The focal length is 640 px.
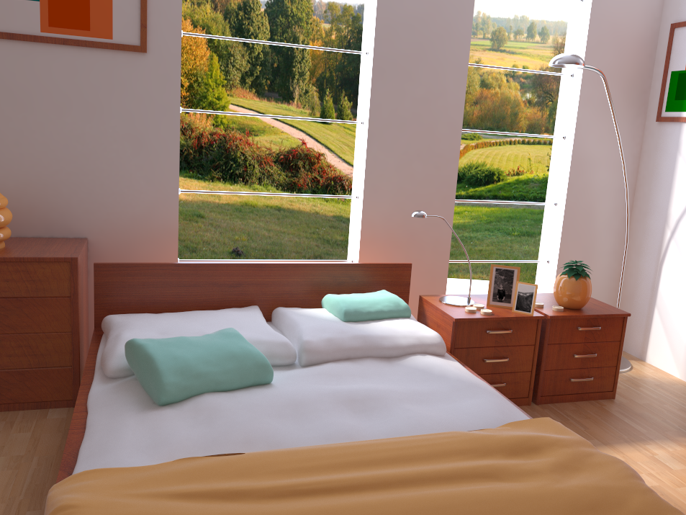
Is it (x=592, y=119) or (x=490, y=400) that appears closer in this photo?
(x=490, y=400)

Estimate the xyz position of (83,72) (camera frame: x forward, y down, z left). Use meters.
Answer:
(2.72, -0.79, 1.10)

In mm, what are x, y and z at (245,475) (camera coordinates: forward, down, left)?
(1558, 528, 236)

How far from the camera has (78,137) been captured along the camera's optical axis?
109 inches

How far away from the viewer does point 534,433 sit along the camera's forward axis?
72.0 inches

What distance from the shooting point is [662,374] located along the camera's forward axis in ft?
11.1

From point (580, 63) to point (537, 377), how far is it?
145 centimetres

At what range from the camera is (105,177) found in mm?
2834

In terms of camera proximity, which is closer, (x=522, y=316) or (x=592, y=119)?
(x=522, y=316)

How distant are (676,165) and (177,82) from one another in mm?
2587

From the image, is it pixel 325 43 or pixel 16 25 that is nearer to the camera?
pixel 16 25

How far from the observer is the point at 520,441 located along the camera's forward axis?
1776 millimetres

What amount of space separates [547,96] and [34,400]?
4362 mm

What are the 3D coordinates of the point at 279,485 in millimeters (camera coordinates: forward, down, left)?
(1508, 535, 149)

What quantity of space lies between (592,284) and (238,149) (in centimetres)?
282

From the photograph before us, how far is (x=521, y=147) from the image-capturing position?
17.4 ft

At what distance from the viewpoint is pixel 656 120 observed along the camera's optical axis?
3.49m

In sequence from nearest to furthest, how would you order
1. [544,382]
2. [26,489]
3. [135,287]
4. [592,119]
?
[26,489], [135,287], [544,382], [592,119]

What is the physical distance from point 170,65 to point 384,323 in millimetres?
1464

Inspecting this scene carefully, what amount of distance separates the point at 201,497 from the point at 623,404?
2230mm

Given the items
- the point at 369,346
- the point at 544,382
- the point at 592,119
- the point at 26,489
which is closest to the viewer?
the point at 26,489

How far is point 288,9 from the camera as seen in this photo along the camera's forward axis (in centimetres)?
491

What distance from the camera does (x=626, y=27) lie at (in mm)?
3426
